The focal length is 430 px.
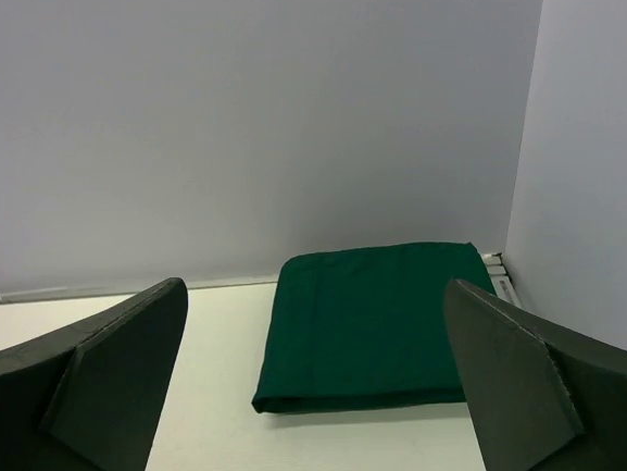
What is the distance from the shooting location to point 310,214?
0.83 metres

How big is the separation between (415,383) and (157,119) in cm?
58.2

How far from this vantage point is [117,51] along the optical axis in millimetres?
651

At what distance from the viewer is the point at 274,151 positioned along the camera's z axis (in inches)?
29.48

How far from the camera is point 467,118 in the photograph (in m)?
0.69

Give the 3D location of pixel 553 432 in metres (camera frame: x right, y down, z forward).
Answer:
(0.044, 0.036, 0.078)

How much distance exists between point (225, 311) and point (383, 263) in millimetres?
319

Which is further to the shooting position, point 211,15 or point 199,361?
point 199,361

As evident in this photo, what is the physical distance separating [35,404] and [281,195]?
741 mm

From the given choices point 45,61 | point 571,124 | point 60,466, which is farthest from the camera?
point 45,61

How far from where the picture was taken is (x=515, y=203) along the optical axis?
780mm

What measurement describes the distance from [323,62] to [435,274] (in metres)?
0.40

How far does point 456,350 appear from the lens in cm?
13.5

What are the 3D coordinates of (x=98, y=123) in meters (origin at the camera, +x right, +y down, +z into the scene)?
(-0.369, -0.192, 0.727)

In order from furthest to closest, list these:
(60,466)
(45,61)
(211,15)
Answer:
(45,61)
(211,15)
(60,466)

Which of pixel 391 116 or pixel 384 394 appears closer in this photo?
pixel 384 394

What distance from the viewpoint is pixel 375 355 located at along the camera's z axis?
24.70 inches

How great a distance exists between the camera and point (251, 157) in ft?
2.48

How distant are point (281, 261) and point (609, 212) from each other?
0.59 m

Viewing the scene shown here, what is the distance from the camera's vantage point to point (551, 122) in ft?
2.01

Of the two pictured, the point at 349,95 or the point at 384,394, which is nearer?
the point at 384,394

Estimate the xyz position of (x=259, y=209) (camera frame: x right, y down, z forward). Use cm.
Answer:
(-10.5, -5.0, 82.9)

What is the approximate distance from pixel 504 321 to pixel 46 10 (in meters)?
0.76
